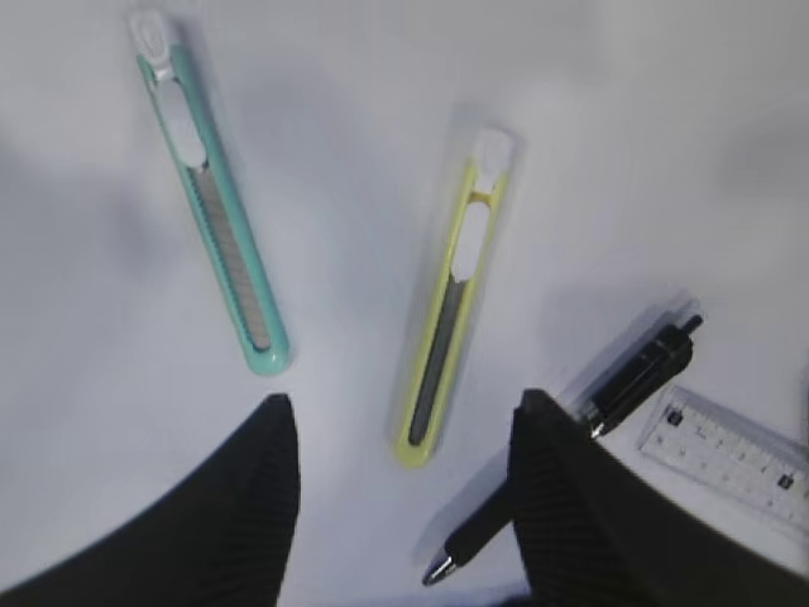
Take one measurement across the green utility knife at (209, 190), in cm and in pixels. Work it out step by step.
Physical span ≈ 1.7 cm
Edges: (187, 198), (234, 182)
Span in the image = √((234 − 187)² + (198 − 182)²) = 50 px
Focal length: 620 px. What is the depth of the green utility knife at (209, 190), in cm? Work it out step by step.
Distance = focal length × physical span / span in the image = 620 × 1.7 / 50 = 21.1 cm
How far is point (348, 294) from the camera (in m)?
0.233
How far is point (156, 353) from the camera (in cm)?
23.3
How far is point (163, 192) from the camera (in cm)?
22.3
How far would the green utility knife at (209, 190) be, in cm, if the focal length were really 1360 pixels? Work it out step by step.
Distance = focal length × physical span / span in the image = 1360 × 1.7 / 50 = 46.2 cm
